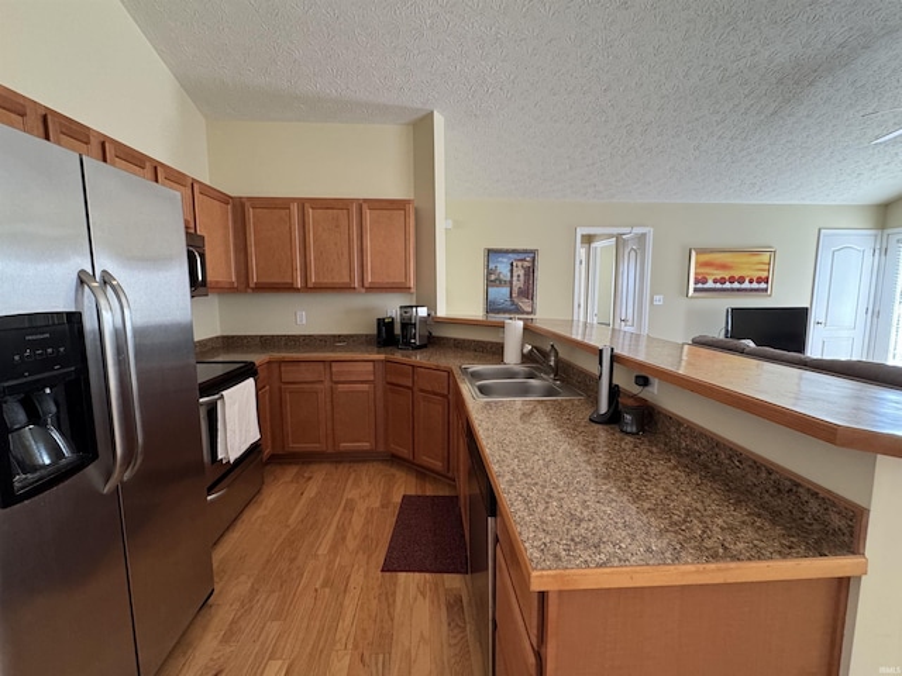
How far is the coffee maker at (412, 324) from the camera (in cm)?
327.1
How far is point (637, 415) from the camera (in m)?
1.359
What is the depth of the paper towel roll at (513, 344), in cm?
254.1
